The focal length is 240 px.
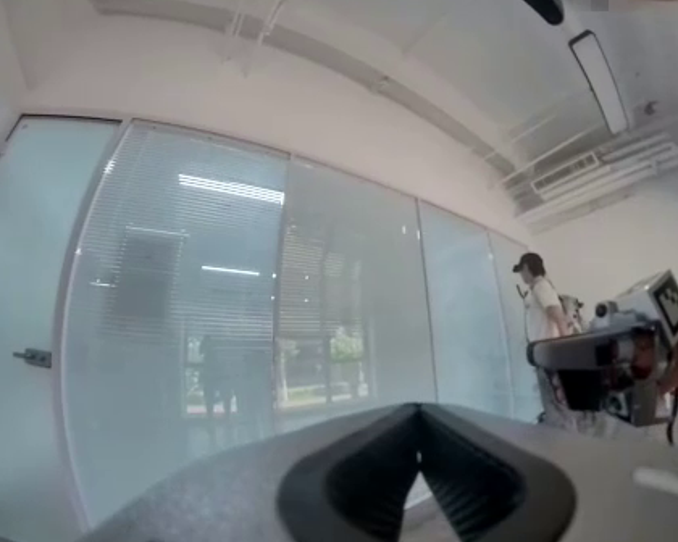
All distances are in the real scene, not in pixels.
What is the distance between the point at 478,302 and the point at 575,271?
5.879ft

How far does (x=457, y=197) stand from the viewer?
6.866 feet

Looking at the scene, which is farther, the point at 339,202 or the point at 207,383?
the point at 339,202

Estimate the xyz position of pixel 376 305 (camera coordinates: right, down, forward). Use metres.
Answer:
(0.220, 0.206, 1.429)

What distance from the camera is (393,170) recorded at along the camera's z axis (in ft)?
6.028

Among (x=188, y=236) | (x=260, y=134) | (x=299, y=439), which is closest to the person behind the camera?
(x=299, y=439)

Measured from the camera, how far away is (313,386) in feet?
3.815

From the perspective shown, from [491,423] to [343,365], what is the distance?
4.144 ft

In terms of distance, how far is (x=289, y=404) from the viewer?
3.602 ft

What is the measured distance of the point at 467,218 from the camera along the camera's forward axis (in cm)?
205.1

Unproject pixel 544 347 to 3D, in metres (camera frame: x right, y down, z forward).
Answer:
(0.177, 0.068, 0.159)

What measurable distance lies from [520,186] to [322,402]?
11.721 ft

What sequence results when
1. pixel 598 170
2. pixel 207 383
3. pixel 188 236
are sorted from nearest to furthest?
pixel 207 383 → pixel 188 236 → pixel 598 170

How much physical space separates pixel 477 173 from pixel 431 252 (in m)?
1.506

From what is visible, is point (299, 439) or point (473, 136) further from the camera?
point (473, 136)

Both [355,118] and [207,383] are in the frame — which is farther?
[355,118]

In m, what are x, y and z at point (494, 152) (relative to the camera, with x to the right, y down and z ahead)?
(1.856, -1.545, 2.480)

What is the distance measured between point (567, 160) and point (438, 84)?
2.023 meters

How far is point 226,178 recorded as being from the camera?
4.364 feet

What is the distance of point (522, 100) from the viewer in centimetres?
178.0

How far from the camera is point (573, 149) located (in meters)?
1.996

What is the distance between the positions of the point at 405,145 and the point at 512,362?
2.213 metres

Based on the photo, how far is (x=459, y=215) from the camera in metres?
2.023
